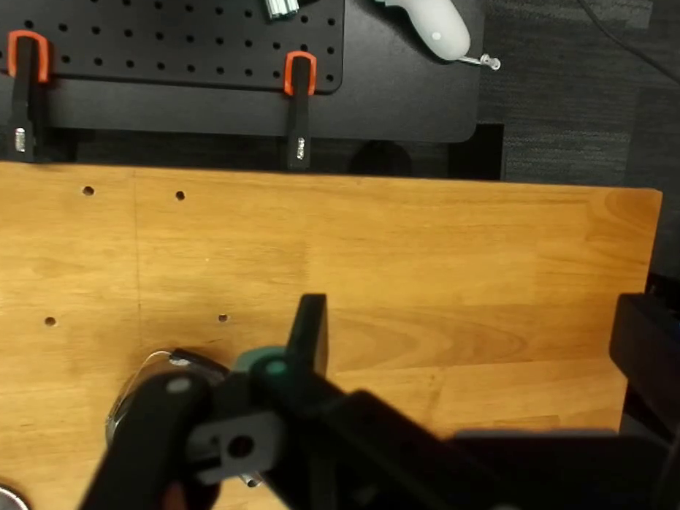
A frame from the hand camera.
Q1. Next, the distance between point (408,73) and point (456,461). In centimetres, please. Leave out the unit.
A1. 50.5

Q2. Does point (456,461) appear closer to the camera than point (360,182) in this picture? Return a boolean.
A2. true

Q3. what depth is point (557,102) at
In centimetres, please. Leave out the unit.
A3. 130.6

